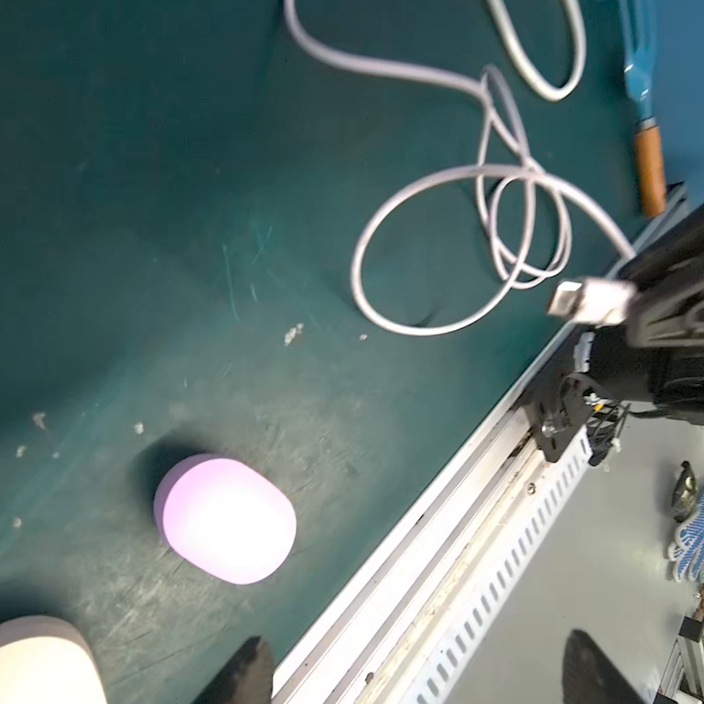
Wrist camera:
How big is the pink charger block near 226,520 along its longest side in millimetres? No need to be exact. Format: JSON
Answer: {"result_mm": 60}
